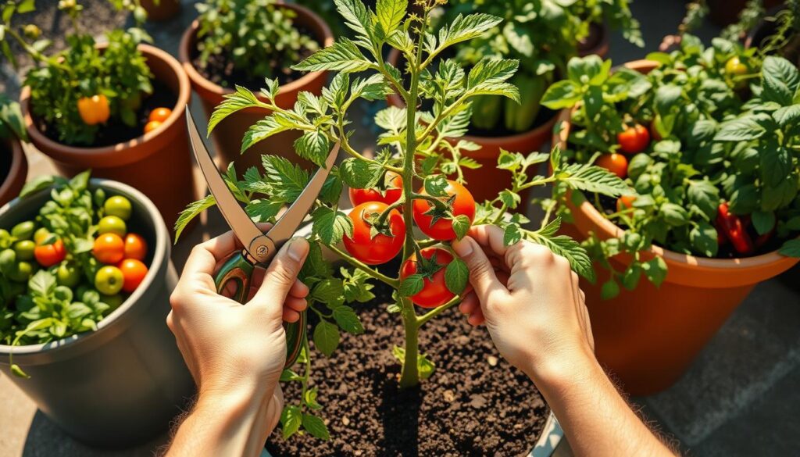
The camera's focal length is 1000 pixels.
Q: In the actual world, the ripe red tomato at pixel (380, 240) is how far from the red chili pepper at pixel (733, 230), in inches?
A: 17.9 inches
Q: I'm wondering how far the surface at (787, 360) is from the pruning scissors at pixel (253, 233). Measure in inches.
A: 31.3 inches
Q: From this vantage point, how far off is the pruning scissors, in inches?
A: 33.9 inches
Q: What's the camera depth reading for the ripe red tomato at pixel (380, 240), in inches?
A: 32.7 inches
